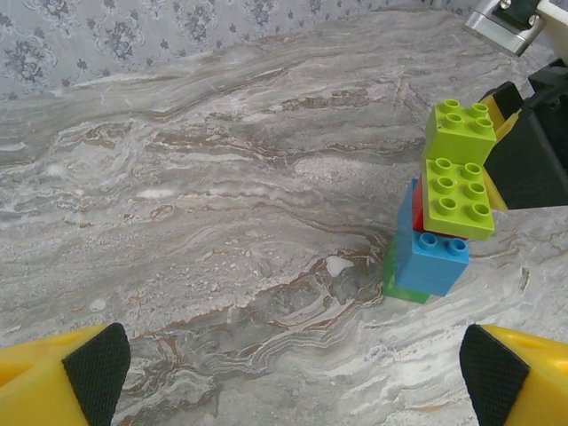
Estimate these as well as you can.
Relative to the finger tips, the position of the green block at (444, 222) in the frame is higher.
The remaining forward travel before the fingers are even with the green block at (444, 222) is 88 mm.
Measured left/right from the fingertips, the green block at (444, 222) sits 76 mm to the right.
